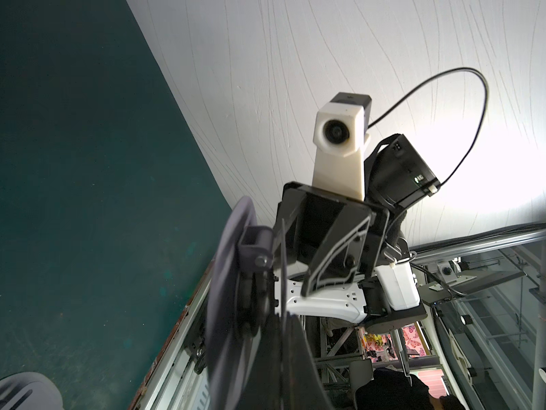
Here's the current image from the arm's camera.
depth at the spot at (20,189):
27.2 centimeters
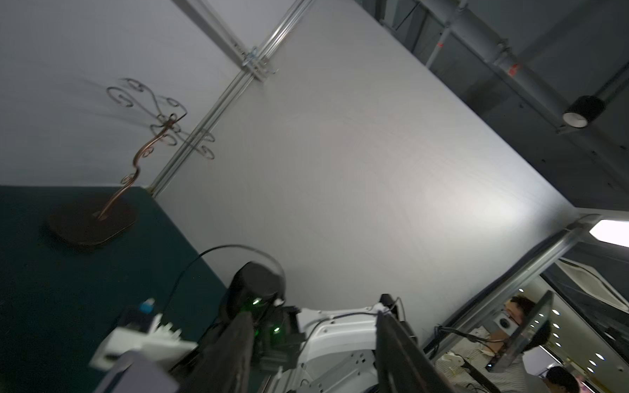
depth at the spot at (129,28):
48.8 centimeters
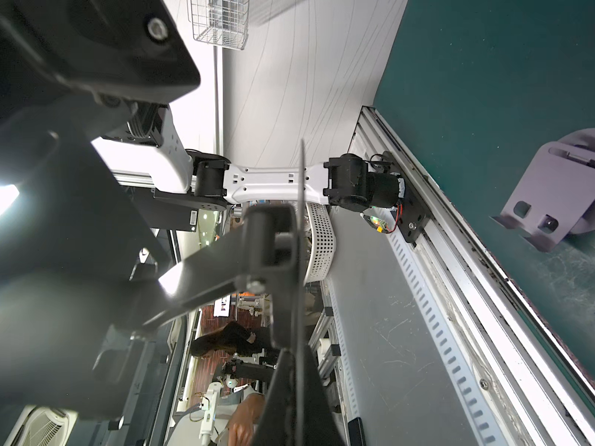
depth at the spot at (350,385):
63.9 centimeters
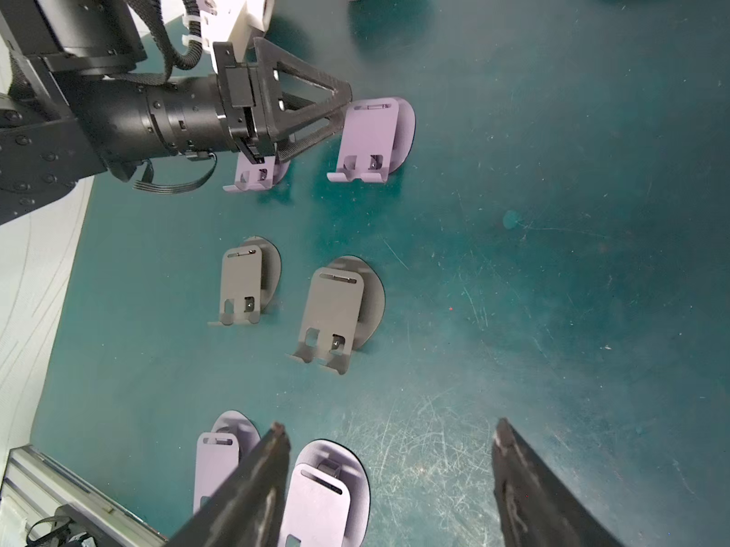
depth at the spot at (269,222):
37.5 centimeters
